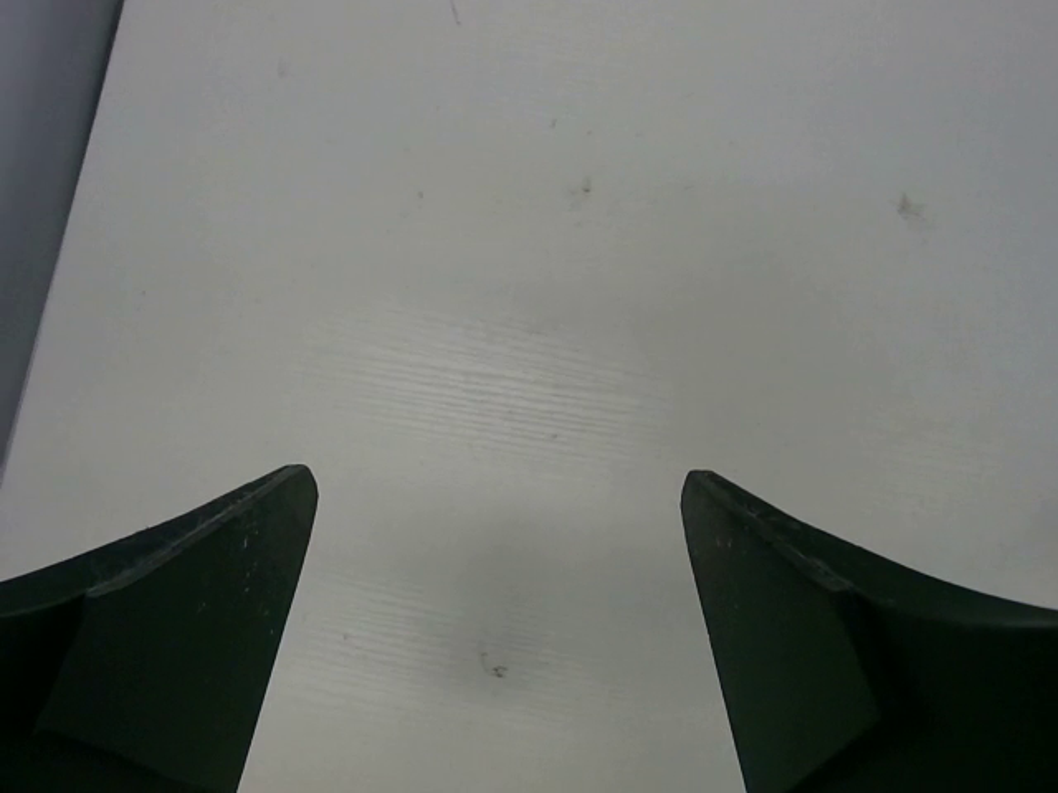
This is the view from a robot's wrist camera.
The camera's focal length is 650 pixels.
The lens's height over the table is 35.7 centimeters.
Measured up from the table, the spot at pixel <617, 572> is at 0.0 centimeters.
